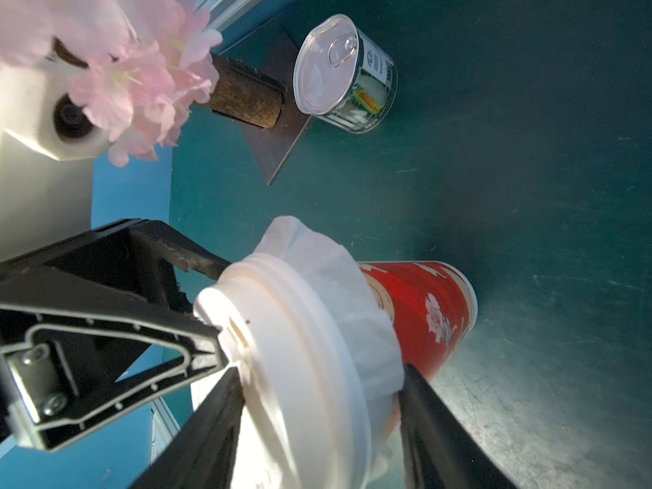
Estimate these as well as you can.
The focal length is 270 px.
1. What's the depth of point column 116, row 323 in this frame?
1) 0.205 metres
2) 0.105 metres
2
2. Point column 109, row 55 or point column 144, row 238, farther from camera?
1) point column 109, row 55
2) point column 144, row 238
2
3. Point column 135, row 123 nearer to the lens than point column 358, row 371?
1) No
2) Yes
1
